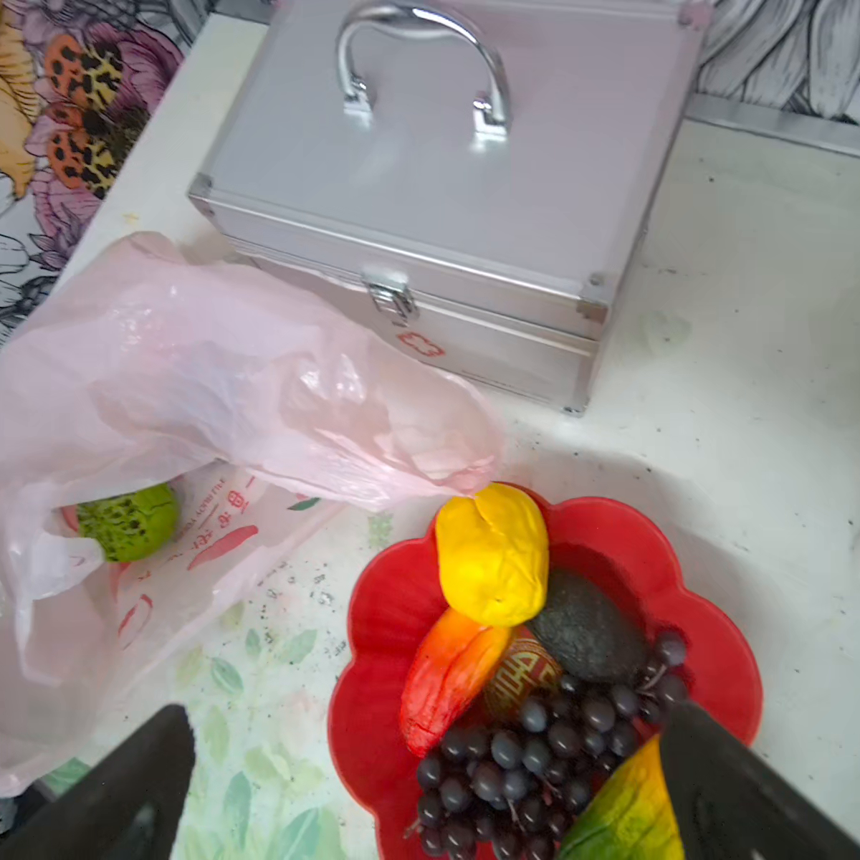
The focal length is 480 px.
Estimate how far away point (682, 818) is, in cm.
8.7
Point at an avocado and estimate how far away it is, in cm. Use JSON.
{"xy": [581, 628], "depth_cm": 28.2}
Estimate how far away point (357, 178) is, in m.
0.256
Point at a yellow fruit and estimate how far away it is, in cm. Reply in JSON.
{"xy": [491, 529], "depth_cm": 26.9}
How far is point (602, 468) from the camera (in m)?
0.350
